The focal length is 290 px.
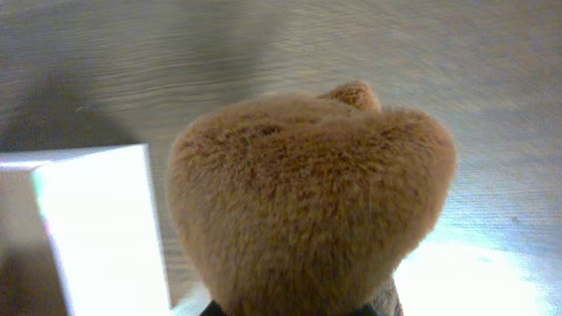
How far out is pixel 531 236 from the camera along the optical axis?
24.1 cm

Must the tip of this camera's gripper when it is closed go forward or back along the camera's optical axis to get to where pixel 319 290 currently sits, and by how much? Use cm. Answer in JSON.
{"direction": "back", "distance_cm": 3.1}

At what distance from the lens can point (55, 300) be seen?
0.323 metres

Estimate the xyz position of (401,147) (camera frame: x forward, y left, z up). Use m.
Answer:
(0.070, -0.030, 0.002)

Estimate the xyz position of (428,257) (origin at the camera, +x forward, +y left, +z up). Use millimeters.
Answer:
(256, -136, -91)

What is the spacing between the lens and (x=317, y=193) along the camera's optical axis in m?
0.067

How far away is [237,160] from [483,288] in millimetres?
290

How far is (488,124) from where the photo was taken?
23.2 cm

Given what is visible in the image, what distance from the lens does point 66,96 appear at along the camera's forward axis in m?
0.285

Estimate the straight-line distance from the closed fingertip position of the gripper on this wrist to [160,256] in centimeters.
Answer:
24.8

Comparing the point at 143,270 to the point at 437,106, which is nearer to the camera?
the point at 437,106

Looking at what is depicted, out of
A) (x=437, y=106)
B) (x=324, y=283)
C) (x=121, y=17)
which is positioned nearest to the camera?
(x=324, y=283)

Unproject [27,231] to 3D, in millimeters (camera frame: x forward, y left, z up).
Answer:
(316, 281, -83)

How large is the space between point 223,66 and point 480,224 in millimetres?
266

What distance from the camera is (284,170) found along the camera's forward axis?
7.0cm

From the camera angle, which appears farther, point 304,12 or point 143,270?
point 143,270

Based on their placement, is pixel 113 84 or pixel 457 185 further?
pixel 113 84

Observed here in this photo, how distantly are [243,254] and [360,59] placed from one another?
21.6 centimetres

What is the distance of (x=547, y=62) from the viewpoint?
220 mm

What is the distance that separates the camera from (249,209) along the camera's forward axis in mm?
68

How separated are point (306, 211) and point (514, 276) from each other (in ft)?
0.940

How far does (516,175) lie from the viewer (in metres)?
0.235

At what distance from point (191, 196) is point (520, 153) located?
27.3cm

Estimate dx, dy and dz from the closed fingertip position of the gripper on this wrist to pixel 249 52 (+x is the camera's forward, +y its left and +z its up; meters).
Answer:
(0.156, 0.025, 0.127)

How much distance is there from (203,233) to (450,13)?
10.07 inches

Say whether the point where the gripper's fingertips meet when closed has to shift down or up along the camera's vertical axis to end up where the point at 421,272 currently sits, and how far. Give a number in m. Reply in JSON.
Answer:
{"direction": "down", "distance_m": 0.071}

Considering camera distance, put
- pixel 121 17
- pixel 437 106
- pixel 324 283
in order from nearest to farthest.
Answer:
pixel 324 283 < pixel 437 106 < pixel 121 17
